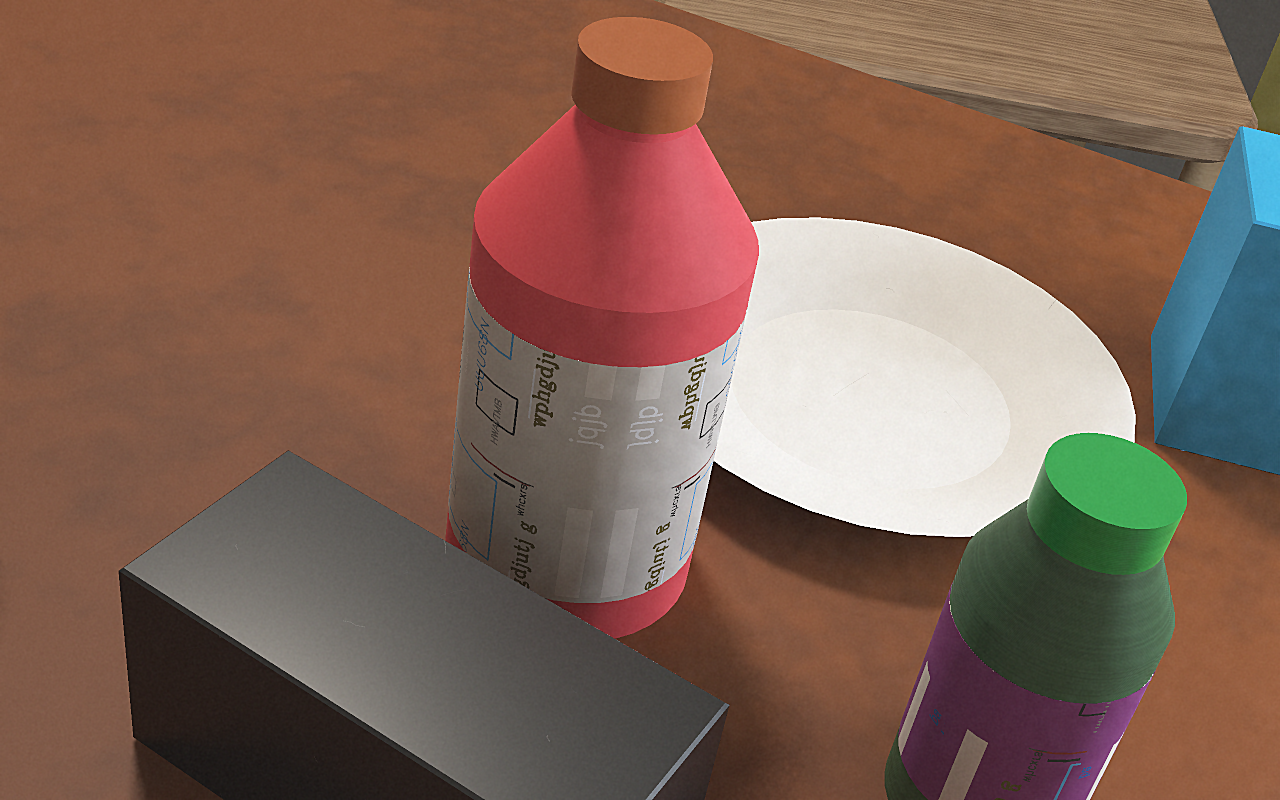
Prompt: In terms of distance from the camera, does the plate at (906, 379) exceed the spot at pixel (643, 690)? (yes/no)
Response: Yes.

Prompt: Let me know the depth of the bottle at (602, 336).
Response: 0.356m.

Prompt: Work out how far the spot at pixel (1203, 269) is from the camera's viewpoint.
Response: 0.516m.

Prompt: Along the viewing direction, how far away is the spot at pixel (508, 609)?
Response: 0.346m.

Prompt: Out of the spot at pixel (571, 727) and the spot at pixel (140, 509), which one is the farther away?
Response: The spot at pixel (140, 509).

